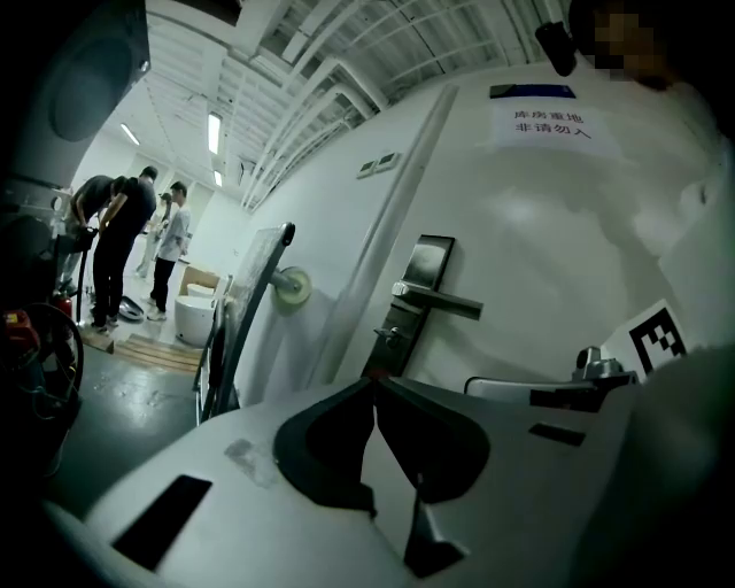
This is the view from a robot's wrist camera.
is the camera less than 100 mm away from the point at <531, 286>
Nope

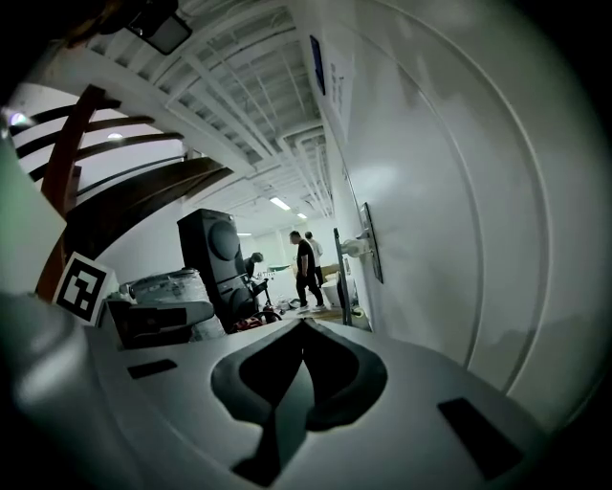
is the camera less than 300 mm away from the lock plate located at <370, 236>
Nope

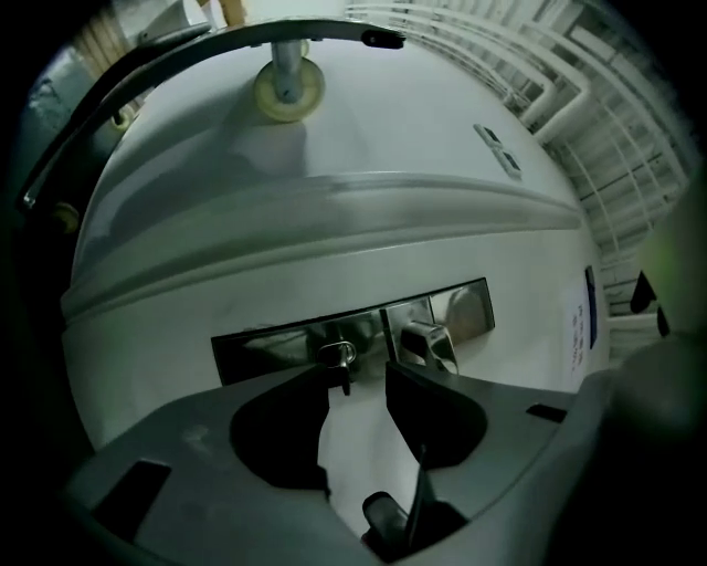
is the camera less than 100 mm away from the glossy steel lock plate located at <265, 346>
Nope

